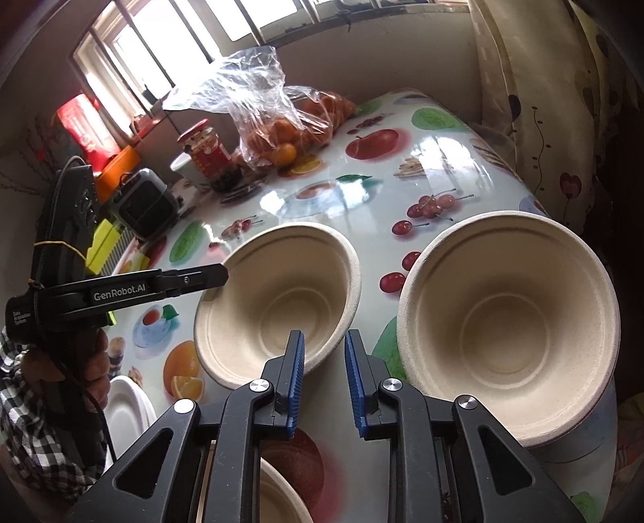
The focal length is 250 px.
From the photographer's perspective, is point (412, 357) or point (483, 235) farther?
point (483, 235)

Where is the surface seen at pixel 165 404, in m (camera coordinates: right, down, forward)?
(-0.166, 0.139, 0.197)

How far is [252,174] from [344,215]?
243mm

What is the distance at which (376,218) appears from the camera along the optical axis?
231 mm

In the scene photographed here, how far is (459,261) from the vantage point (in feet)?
0.443

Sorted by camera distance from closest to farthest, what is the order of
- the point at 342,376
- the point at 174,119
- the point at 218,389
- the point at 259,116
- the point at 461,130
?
the point at 342,376 → the point at 218,389 → the point at 461,130 → the point at 259,116 → the point at 174,119

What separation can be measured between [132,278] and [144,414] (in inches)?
6.50

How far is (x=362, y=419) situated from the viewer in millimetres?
68

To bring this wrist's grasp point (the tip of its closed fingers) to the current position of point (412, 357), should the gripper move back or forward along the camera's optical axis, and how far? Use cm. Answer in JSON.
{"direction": "back", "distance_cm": 2.3}

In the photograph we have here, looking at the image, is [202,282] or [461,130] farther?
[461,130]

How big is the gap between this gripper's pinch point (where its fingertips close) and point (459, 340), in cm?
8.6

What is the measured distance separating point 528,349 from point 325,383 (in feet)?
0.465

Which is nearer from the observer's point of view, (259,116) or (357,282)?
(357,282)

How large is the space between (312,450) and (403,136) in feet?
1.203

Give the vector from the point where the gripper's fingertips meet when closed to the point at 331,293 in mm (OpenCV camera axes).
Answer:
(6, -21, 58)

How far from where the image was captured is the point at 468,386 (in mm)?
117

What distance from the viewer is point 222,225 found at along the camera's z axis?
33.8cm

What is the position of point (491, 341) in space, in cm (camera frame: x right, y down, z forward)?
(10.8, 4.3, 12.7)

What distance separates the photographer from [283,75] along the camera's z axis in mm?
342

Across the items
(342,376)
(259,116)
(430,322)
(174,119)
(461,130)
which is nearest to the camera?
(430,322)

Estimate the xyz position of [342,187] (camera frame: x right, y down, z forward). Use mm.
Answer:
(25, -102, 282)

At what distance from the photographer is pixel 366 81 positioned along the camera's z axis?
43.2cm

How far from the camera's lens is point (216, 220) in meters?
0.357

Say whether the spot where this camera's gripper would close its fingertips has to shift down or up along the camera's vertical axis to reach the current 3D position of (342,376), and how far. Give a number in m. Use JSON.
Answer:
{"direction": "down", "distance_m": 0.035}

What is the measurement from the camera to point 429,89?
41.9 centimetres

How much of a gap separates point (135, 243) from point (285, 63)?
55.8 centimetres

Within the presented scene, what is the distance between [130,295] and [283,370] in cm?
9.2
